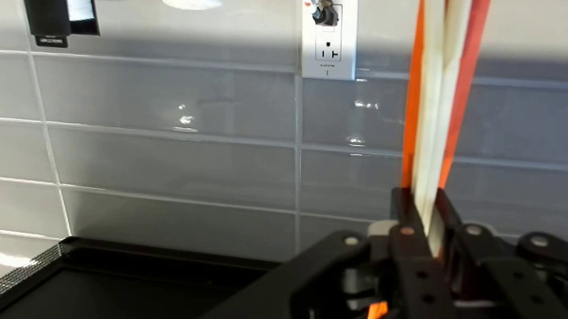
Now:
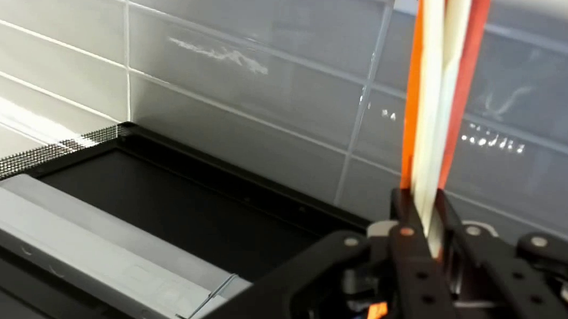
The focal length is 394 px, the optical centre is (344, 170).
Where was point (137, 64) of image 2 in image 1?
[67, 178]
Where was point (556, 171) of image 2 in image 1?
[481, 182]
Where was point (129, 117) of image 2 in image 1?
[70, 232]
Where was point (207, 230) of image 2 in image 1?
out of view
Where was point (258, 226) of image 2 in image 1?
hidden
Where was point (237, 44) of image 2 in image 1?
[165, 138]
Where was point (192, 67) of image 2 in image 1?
[125, 169]
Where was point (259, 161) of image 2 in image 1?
[213, 241]
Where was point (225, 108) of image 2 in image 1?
[168, 199]
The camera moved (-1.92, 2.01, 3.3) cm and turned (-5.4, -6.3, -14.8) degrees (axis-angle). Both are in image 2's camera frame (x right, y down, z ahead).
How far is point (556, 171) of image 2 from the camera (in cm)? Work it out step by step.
In image 1: (481, 182)
Lens distortion: small
Corrected for the turn = (481, 182) rotated by (5.4, 6.3, 14.8) degrees = (528, 187)
Disparity in x = 528 − 556 = -28 px
Pixels from centre = 528 − 344 = 184 px
Depth = (focal length × move right − pixels from centre × move ahead) ÷ disparity = (394 × (-1.92) − 184 × 3.3) ÷ (-28) = (-756.48 − 607.2) ÷ (-28) = -1363.68 ÷ (-28) = 48.7 cm
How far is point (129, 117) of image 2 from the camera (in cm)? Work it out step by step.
In image 1: (70, 232)
Lens distortion: small
Corrected for the turn = (70, 232) rotated by (5.4, 6.3, 14.8) degrees = (129, 130)
Disparity in y = 130 − 117 = 13 px
Pixels from centre = 130 − 170 = -40 px
Depth = (focal length × move down − pixels from centre × move ahead) ÷ disparity = (394 × 2.01 − (-40) × 3.3) ÷ 13 = (791.94 − (-132)) ÷ 13 = 923.94 ÷ 13 = 71.1 cm
